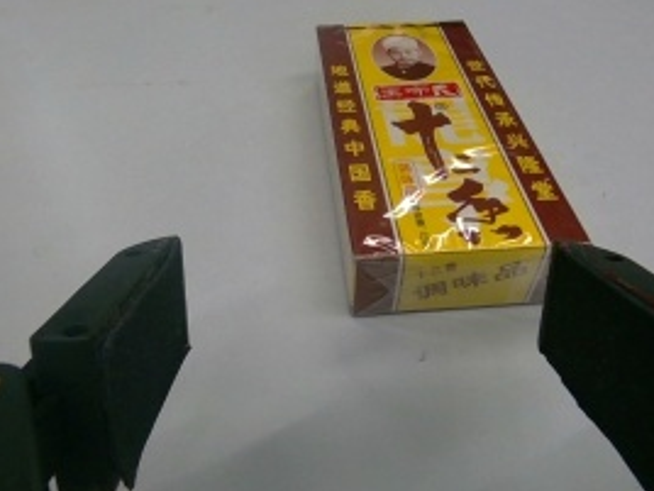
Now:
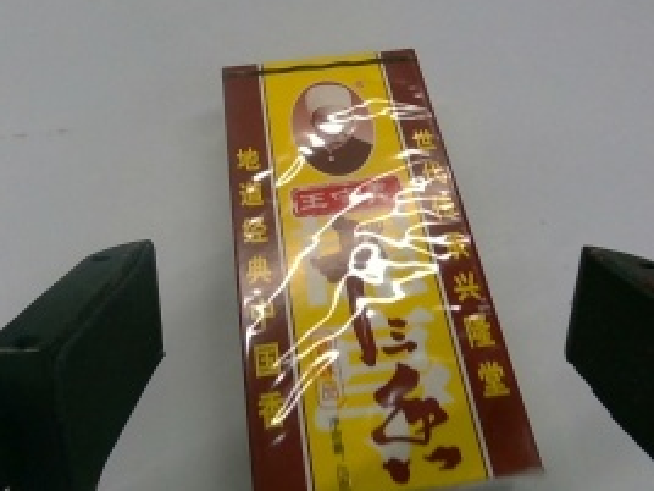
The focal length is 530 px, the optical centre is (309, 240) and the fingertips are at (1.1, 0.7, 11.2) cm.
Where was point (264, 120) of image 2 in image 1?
[350, 52]
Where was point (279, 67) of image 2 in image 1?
[360, 25]
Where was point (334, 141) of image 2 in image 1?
[406, 64]
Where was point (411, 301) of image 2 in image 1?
[473, 147]
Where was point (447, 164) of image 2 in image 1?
[495, 79]
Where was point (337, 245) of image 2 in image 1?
[412, 115]
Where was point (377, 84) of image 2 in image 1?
[436, 37]
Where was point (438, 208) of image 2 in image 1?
[489, 100]
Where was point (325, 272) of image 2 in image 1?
[404, 129]
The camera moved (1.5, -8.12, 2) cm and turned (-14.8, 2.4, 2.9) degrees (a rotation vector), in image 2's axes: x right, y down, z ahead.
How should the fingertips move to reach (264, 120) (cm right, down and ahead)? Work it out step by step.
Match in image 1: (350, 52)
Lens distortion: small
Without the rotation = (350, 52) rotated by (14.8, -2.4, -2.9) degrees = (317, -123)
Shift in y = -123 − 120 = -243 px
Pixels from centre = -123 − 240 = -363 px
Depth = (focal length × move down − pixels from centre × move ahead) ÷ shift = (530 × (-8.12) − (-363) × 2) ÷ (-243) = (-4303.6 − (-726)) ÷ (-243) = -3577.6 ÷ (-243) = 14.7 cm
Right of the camera = (x − centre x) × depth ÷ focal length = (264 − 309) × 14.7 ÷ 530 = -1.2 cm
Down from the camera = (y − centre y) × depth ÷ focal length = (120 − 240) × 14.7 ÷ 530 = -3.3 cm
Offset = (right, down, depth) − fingertips = (-1.2, -3.3, 14.7) − (1.1, 0.7, 11.2) = (-2.3, -4.0, 3.5) cm
Is that point where the fingertips would close? no
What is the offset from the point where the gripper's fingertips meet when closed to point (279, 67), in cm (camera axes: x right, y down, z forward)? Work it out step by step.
Match in image 1: (360, 25)
Lens distortion: small
Without the rotation = (360, 25) rotated by (14.8, -2.4, -2.9) degrees = (327, -159)
Shift in y = -159 − 67 = -226 px
Pixels from centre = -159 − 240 = -399 px
Depth = (focal length × move down − pixels from centre × move ahead) ÷ shift = (530 × (-8.12) − (-399) × 2) ÷ (-226) = (-4303.6 − (-798)) ÷ (-226) = -3505.6 ÷ (-226) = 15.5 cm
Right of the camera = (x − centre x) × depth ÷ focal length = (279 − 309) × 15.5 ÷ 530 = -0.9 cm
Down from the camera = (y − centre y) × depth ÷ focal length = (67 − 240) × 15.5 ÷ 530 = -5.1 cm
Offset = (right, down, depth) − fingertips = (-0.9, -5.1, 15.5) − (1.1, 0.7, 11.2) = (-2.0, -5.8, 4.3) cm
Is that point where the fingertips would close? no
